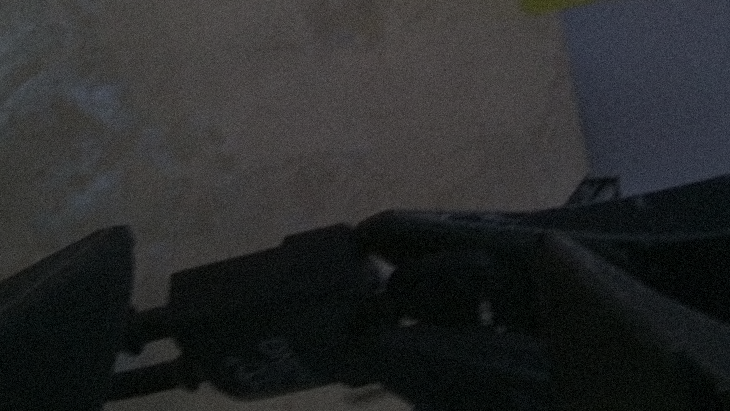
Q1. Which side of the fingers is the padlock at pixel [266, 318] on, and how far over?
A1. Left by 16 millimeters

